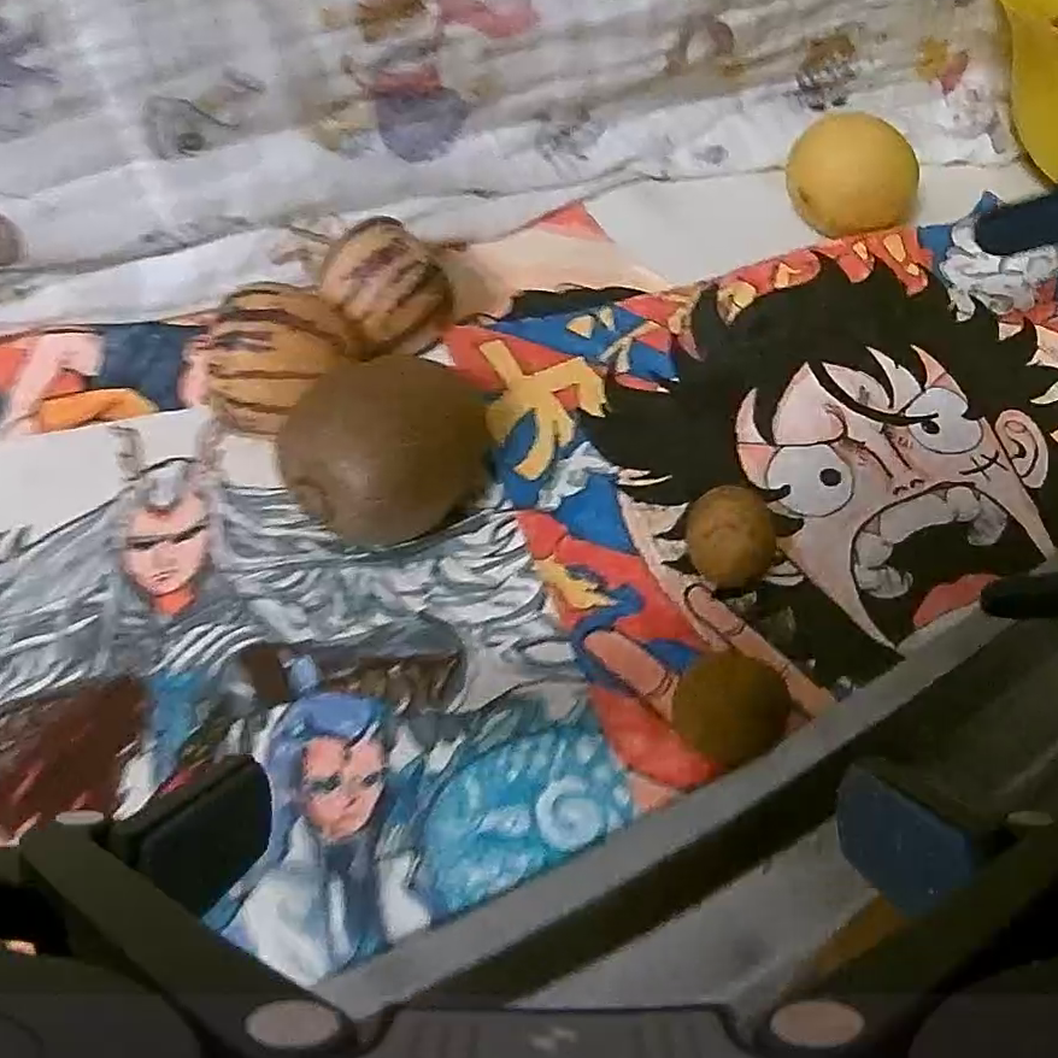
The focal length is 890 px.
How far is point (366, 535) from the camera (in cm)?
24.7
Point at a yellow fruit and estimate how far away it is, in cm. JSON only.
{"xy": [851, 165], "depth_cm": 33.1}
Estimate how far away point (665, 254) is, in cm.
35.8
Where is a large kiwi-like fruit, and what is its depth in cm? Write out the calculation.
Position in the image: (389, 444)
Opposite edges: (325, 376), (449, 516)
Apparent size = sqrt((449 - 325)^2 + (516 - 376)^2) = 187 px
Actual size: about 5.4 cm
Depth = focal length * actual size / apparent size = 890 * 5.4 / 187 = 25.7 cm
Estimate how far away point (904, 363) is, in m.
0.302
